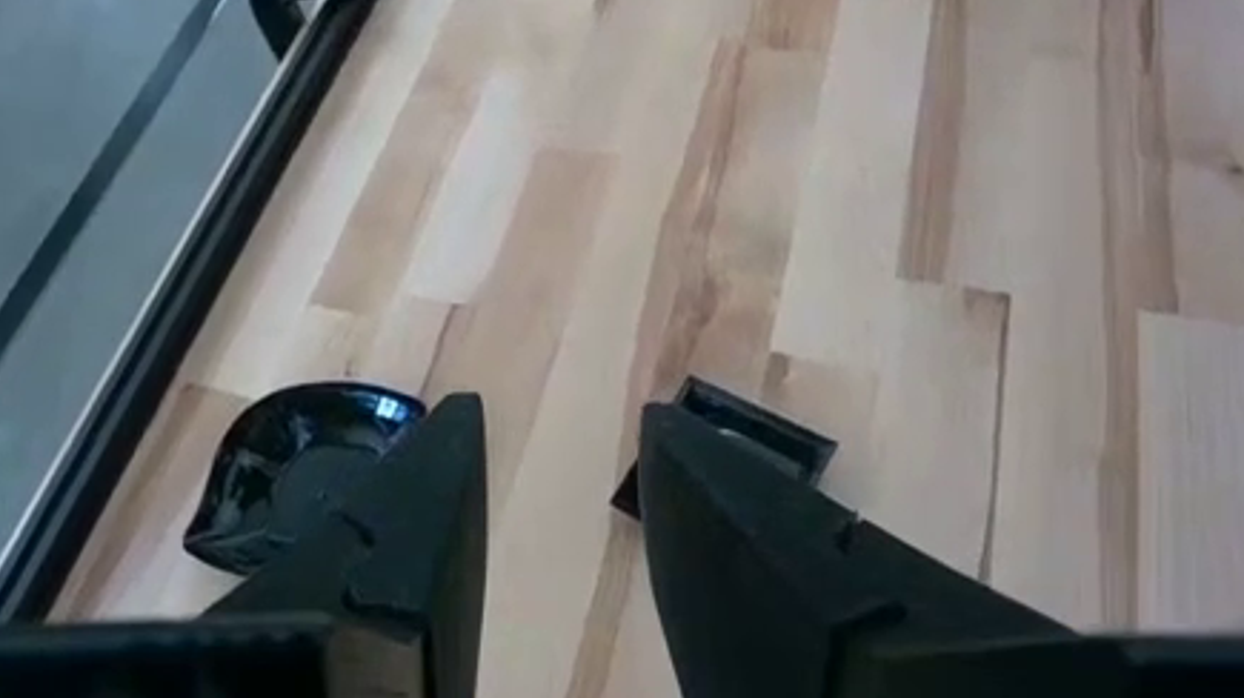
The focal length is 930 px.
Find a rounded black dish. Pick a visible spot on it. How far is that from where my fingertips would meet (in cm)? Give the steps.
Where the fingertips would meet: at (571, 439), depth ≈ 11.0 cm
Rounded black dish: at (278, 470), depth ≈ 39.1 cm
Ahead = object depth - fingertip depth = 39.1 - 11.0 = 28.1 cm
Right of the fingertips ≈ -9.7 cm
Down from the fingertips ≈ 6.3 cm
Distance = sqrt(ahead^2 + right^2 + down^2) = sqrt(28.1^2 + (-9.7)^2 + 6.3^2) = 30.4 cm
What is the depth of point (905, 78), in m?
0.44
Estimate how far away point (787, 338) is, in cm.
38.6
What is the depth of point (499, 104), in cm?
50.1
